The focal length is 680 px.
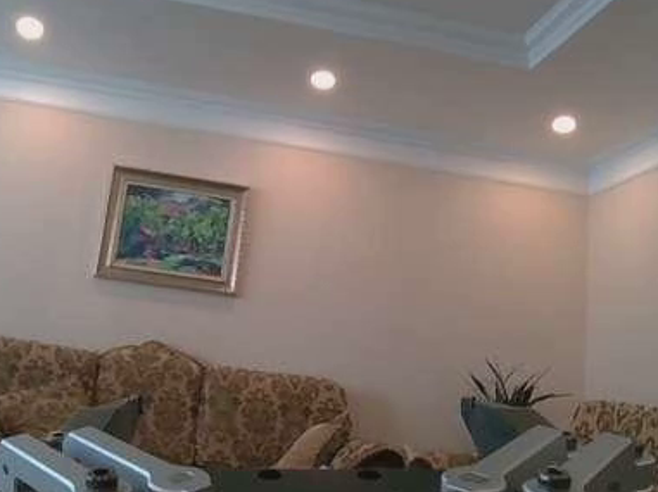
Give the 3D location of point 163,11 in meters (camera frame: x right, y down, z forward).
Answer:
(-0.731, -1.037, 2.931)

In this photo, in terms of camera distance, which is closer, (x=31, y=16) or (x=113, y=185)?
(x=31, y=16)

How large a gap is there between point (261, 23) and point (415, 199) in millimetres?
1466

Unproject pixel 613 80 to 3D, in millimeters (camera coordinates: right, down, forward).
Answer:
(1326, -775, 3277)

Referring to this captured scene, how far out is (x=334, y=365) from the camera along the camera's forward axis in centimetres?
365.0

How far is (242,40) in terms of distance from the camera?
3141 millimetres

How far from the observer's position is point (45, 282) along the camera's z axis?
3.352m

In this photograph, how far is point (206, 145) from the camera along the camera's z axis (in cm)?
372.8

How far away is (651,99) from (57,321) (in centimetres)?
315.8

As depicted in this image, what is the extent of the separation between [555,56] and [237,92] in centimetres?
161.5

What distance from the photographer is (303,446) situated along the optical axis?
296.1 cm

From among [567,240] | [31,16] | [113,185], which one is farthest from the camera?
[567,240]

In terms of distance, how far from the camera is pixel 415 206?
3.972m

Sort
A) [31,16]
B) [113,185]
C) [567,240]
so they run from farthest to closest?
[567,240], [113,185], [31,16]

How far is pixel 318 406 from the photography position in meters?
3.269

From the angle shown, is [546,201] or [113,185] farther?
[546,201]

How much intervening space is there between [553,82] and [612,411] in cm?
159.3

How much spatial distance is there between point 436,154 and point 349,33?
123.8cm

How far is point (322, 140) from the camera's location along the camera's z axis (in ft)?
12.786

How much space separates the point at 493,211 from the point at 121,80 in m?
2.262

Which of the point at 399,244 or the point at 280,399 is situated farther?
the point at 399,244

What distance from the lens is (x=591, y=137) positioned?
391.5cm

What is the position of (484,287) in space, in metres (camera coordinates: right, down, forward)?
(0.887, 0.240, 3.972)
